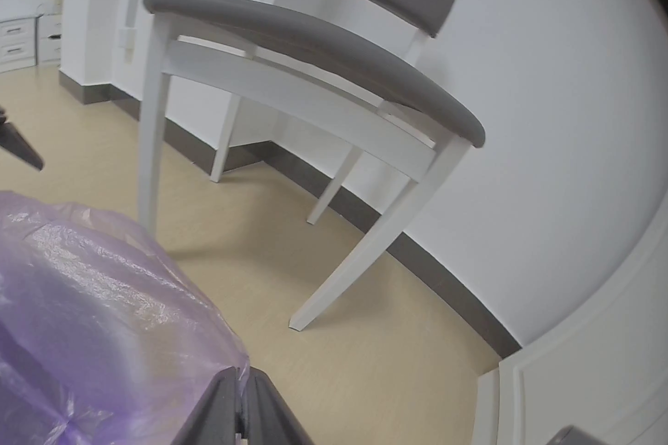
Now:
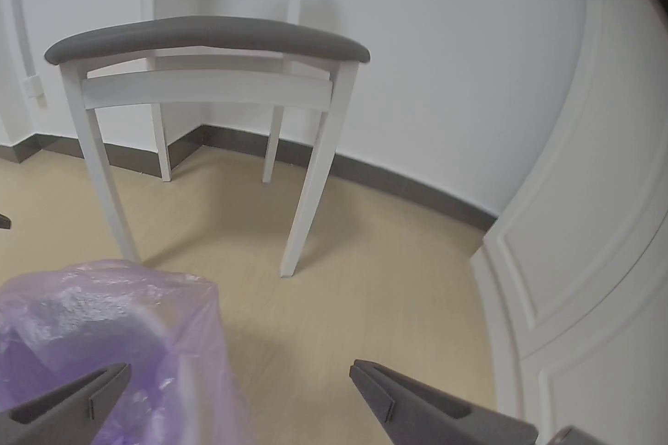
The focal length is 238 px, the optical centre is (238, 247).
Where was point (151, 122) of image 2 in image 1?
[223, 116]
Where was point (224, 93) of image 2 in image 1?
[317, 115]
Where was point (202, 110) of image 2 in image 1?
[277, 125]
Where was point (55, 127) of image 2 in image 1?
[130, 85]
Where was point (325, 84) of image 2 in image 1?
[427, 151]
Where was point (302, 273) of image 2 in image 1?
[312, 331]
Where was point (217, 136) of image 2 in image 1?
[280, 158]
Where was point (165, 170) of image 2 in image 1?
[217, 170]
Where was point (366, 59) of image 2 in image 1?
[479, 143]
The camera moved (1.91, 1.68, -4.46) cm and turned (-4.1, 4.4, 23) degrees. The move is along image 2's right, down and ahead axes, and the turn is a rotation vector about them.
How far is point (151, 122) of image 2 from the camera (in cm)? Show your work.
Same point in image 1: (223, 116)
Lens distortion: too large to triangulate
Depth ≈ 62.8 cm
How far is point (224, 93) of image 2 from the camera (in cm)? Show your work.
Same point in image 1: (317, 115)
Lens distortion: too large to triangulate
Depth ≈ 25.0 cm
